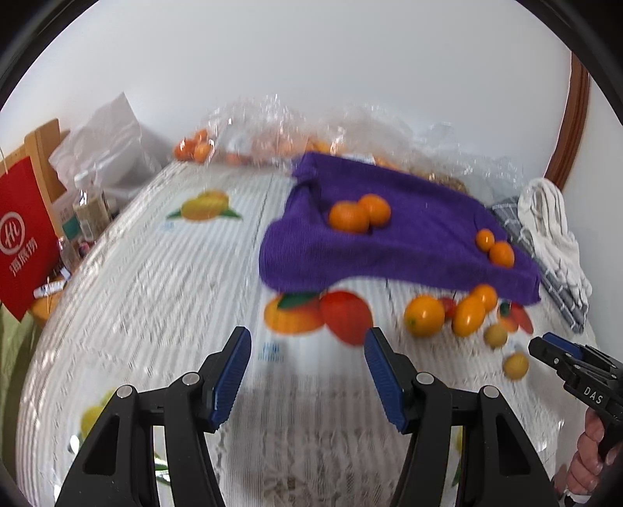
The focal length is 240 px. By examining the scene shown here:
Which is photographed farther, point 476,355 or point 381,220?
point 381,220

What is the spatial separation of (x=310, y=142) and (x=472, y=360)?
365 millimetres

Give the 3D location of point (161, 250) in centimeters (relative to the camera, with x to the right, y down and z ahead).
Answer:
(-13.5, -1.9, 19.1)

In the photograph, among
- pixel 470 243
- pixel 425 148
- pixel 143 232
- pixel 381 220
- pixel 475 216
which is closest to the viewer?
pixel 143 232

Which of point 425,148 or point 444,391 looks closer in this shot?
point 444,391

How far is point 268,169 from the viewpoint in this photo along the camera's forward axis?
1.071 feet

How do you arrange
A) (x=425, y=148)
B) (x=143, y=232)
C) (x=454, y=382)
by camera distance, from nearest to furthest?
(x=454, y=382)
(x=143, y=232)
(x=425, y=148)

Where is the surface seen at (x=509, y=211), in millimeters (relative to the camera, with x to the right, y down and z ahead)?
(417, -122, 355)

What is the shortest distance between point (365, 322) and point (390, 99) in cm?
43.7

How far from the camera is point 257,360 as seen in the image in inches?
5.61

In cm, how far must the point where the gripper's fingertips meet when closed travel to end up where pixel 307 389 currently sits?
3.8

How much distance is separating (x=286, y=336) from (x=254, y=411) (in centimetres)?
5.6

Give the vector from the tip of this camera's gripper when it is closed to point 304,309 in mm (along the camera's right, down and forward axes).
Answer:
(-2, -6, 46)

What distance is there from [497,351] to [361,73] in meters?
0.488

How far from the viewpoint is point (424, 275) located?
20.6cm

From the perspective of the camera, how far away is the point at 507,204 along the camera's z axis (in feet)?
1.213

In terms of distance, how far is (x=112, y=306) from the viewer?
14.1 cm

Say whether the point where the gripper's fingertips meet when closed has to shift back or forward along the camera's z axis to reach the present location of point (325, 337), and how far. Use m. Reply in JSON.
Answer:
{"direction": "forward", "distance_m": 0.032}

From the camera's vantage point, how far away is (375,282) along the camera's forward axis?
20.9 cm

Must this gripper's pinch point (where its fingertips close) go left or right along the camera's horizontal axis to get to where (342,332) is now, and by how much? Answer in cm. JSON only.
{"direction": "right", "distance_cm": 2.5}

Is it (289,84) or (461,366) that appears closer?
(461,366)

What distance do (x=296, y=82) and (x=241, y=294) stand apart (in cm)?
41.1

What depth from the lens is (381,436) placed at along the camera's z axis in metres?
0.115

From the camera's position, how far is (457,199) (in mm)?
352

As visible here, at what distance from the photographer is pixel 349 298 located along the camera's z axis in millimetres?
191

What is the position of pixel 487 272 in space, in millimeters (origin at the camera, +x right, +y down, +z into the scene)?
(193, 1, 204)

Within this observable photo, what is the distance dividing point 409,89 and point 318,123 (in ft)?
0.699
